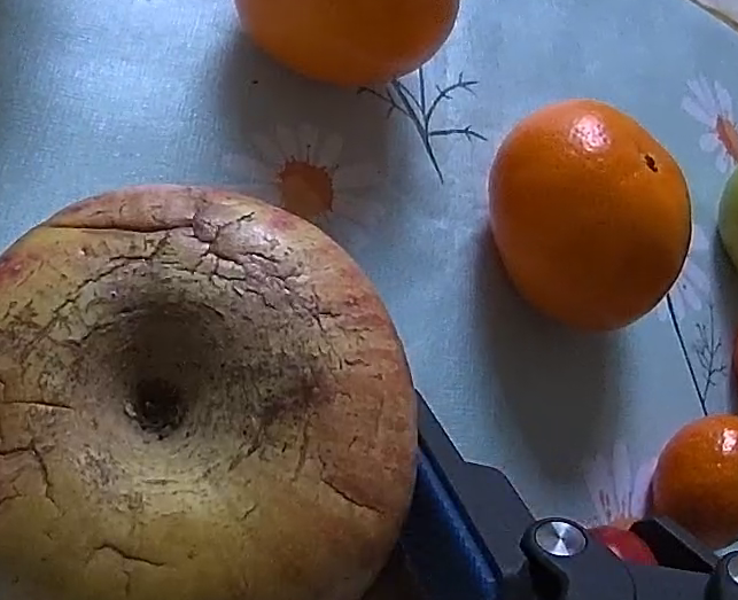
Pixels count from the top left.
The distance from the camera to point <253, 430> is 8.0 cm.
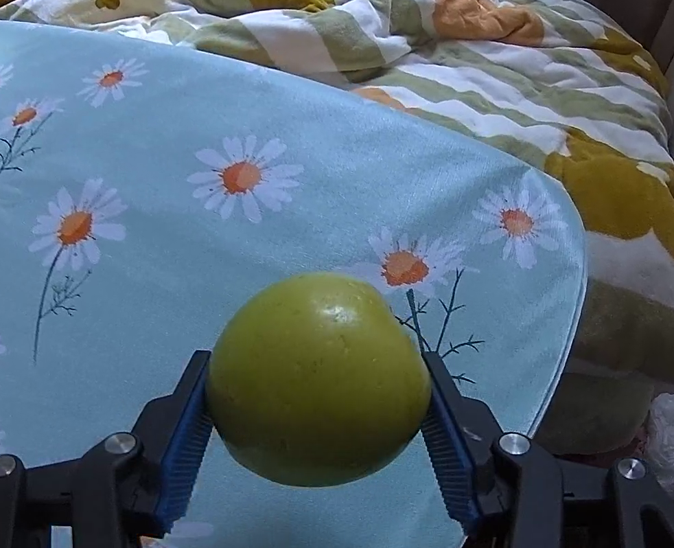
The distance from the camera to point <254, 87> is 25.4 cm.
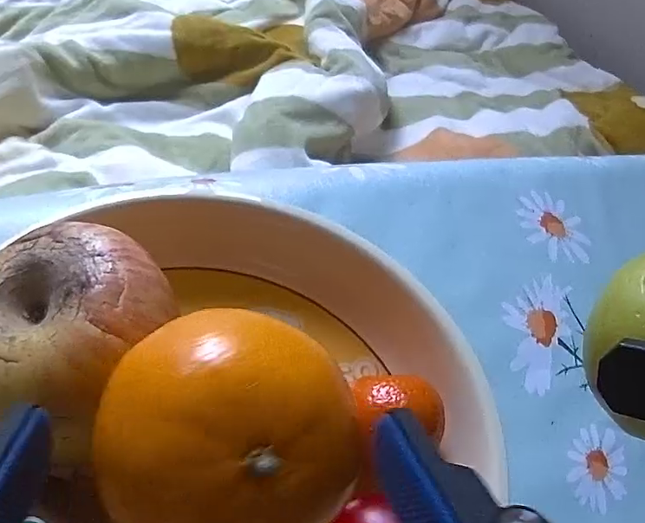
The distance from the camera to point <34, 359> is 11.3 cm.
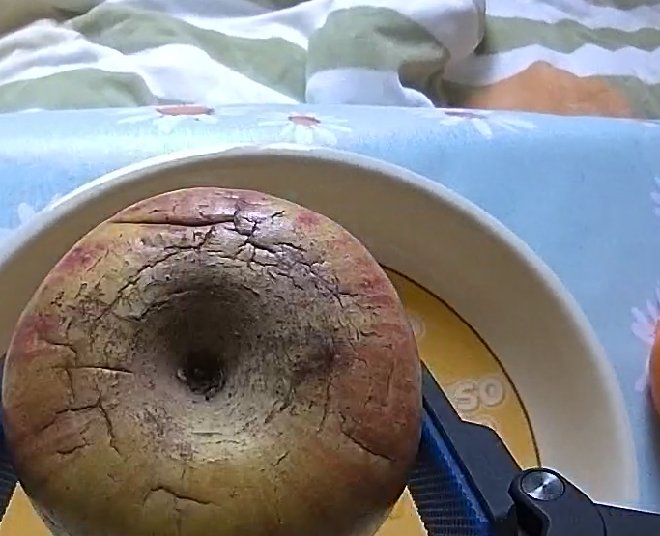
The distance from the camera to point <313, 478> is 7.7 cm.
